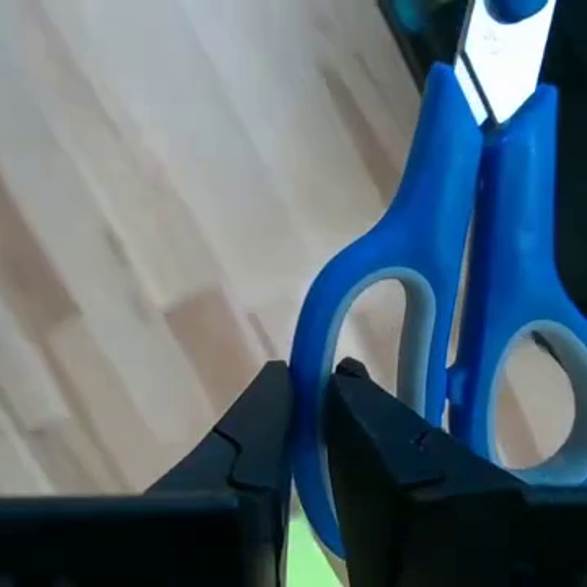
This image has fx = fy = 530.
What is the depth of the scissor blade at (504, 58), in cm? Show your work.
Physical size ≈ 1.7 cm
Edges: (459, 48), (540, 67)
Size in the image = √((540 − 459)² + (67 − 48)²) = 83 px
Depth = focal length × physical size / size in the image = 530 × 1.7 / 83 = 10.9 cm
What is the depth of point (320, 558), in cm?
31.3
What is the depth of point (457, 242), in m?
0.106
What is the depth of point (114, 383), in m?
0.312
